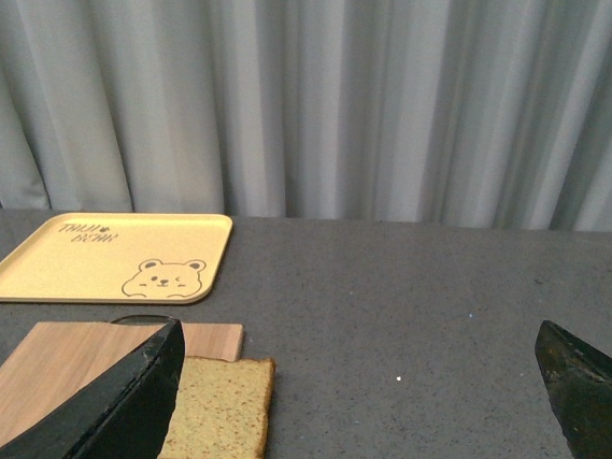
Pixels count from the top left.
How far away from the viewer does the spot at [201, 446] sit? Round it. around 14in
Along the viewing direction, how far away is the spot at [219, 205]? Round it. around 31in
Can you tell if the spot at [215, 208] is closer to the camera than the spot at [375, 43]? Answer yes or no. no
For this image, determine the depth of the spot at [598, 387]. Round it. around 3in
